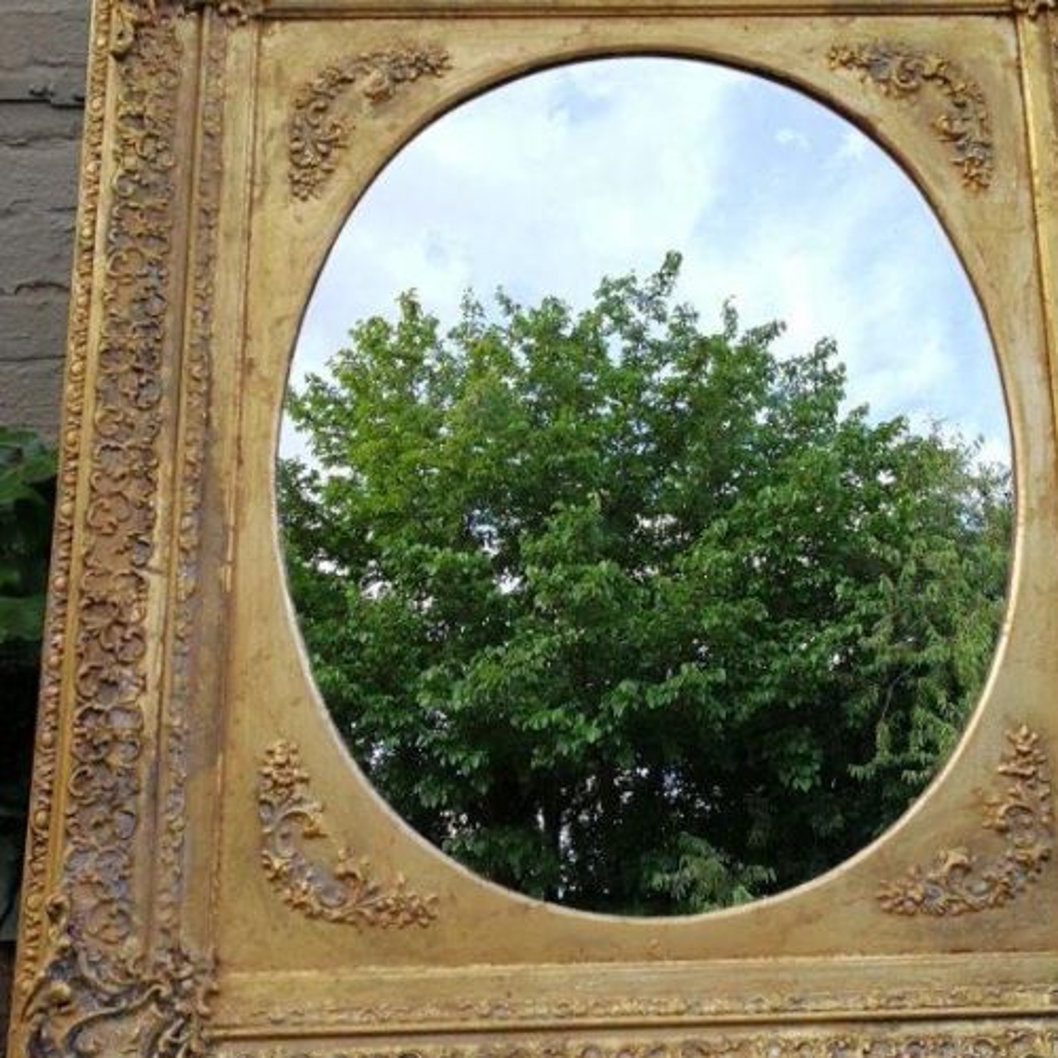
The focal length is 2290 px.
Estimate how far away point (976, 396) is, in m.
1.616
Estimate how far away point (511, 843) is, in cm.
150.7
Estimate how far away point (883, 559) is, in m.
1.562
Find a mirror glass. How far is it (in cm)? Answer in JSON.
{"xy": [648, 489], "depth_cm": 157.0}
